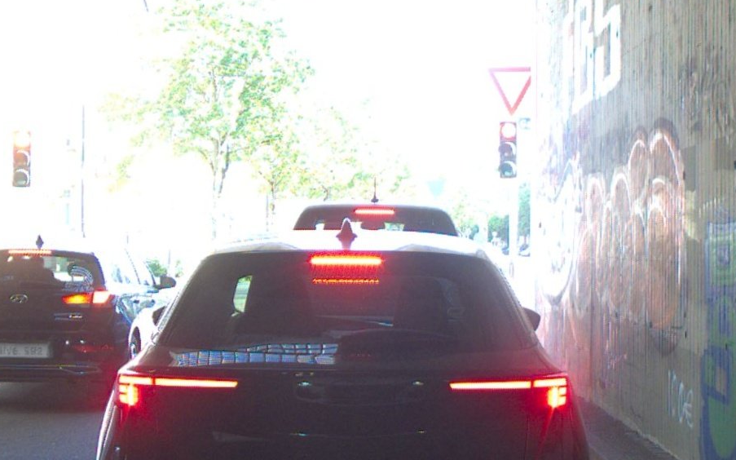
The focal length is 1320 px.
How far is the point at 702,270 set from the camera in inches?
328

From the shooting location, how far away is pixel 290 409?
4338 mm

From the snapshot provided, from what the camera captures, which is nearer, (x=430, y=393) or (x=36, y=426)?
(x=430, y=393)

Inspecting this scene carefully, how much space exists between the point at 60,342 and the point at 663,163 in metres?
5.47

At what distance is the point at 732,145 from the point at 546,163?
7.41 meters

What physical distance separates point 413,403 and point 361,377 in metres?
0.19

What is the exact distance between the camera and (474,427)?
433 centimetres

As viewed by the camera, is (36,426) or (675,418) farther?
(36,426)

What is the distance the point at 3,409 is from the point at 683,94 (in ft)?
21.6

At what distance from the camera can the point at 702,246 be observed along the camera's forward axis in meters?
8.36

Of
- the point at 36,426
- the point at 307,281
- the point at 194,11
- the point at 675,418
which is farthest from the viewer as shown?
the point at 194,11

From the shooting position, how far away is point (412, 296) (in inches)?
183

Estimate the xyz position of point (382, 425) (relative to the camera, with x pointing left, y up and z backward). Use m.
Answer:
(-0.05, -0.61, -4.27)

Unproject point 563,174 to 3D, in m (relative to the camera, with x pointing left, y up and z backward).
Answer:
(-2.05, 0.55, -13.75)

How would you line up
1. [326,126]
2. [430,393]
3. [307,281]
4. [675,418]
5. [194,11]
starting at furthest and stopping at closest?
[326,126] > [194,11] > [675,418] > [307,281] > [430,393]

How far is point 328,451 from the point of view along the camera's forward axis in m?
4.21

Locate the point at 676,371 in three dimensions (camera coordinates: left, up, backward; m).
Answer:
(-2.12, -0.93, -8.98)

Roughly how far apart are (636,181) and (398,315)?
245 inches

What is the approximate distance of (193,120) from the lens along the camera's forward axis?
179 feet

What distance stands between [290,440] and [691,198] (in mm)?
4939

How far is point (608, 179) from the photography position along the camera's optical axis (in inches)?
448

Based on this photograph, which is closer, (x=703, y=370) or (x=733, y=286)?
(x=733, y=286)

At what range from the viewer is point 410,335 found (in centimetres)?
440
